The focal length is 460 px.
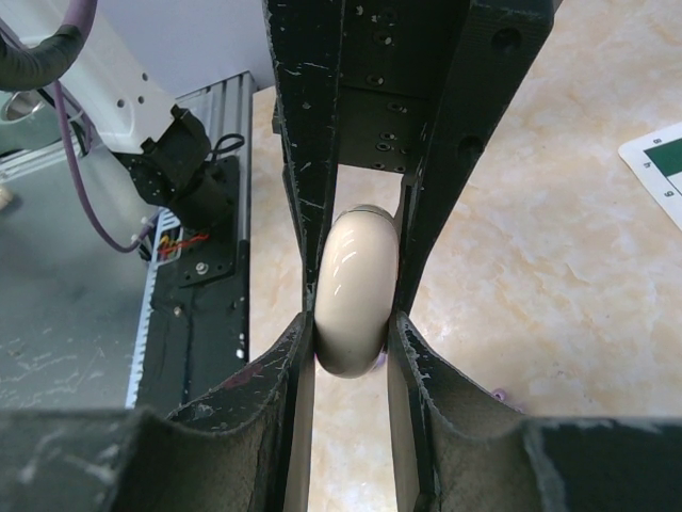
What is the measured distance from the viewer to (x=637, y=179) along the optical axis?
41.0 centimetres

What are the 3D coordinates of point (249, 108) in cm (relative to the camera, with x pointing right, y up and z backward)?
(-13.7, 22.3, -70.7)

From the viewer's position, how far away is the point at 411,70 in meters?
0.14

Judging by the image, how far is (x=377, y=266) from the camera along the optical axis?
13.0 cm

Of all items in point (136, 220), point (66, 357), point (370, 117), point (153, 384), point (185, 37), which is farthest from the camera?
point (185, 37)

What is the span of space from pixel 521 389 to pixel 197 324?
32.5 centimetres

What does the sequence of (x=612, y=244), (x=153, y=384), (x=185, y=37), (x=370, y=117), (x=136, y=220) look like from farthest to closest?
(x=185, y=37)
(x=136, y=220)
(x=153, y=384)
(x=612, y=244)
(x=370, y=117)

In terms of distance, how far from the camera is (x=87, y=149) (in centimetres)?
78.0

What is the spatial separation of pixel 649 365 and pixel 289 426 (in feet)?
1.12

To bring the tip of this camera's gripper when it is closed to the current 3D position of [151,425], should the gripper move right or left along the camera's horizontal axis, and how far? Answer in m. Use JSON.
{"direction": "left", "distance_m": 0.020}

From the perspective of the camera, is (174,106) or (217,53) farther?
(217,53)

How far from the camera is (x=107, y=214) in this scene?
2.181ft

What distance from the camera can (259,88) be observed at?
0.79 m

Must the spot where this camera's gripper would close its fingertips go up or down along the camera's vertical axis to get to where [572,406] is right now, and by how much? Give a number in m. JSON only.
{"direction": "down", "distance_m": 0.089}

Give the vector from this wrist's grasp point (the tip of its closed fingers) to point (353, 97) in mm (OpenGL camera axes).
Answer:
(0, 77, -12)

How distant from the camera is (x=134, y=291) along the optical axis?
1.815 feet

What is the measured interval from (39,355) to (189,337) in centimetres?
20.1

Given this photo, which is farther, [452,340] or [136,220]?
[136,220]

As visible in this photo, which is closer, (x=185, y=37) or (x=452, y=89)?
(x=452, y=89)

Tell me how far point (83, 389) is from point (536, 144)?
0.54m

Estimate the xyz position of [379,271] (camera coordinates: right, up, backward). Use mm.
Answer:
(11, -4, -130)

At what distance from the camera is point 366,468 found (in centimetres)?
35.5

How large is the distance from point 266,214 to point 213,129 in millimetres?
224

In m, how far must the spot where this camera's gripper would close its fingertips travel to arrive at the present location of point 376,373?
0.26

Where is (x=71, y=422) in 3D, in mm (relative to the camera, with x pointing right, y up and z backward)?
(-19, -12, -34)

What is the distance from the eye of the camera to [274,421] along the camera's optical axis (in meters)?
0.07

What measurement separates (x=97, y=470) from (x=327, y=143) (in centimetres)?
11.9
